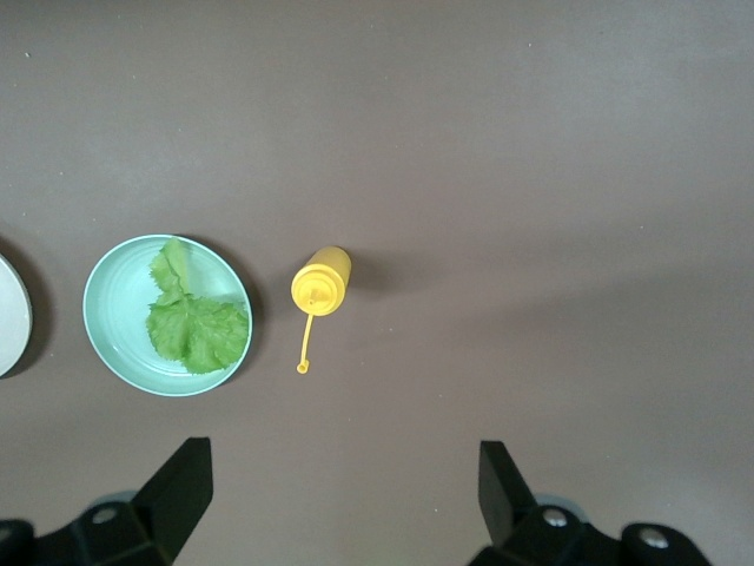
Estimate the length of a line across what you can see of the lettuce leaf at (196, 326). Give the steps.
Real span ≈ 13.1 cm
Edge pixels: (156, 282), (230, 365)
Span in the image = √((230 − 156)² + (365 − 282)²) = 111 px
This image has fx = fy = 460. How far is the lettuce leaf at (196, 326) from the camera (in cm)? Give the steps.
Distance = focal length × real span / span in the image = 460 × 13.1 / 111 = 54.3 cm
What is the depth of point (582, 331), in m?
0.562
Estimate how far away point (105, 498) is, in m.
0.619
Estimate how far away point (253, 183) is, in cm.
52.6
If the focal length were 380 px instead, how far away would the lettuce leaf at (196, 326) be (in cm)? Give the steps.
Distance = focal length × real span / span in the image = 380 × 13.1 / 111 = 44.8 cm
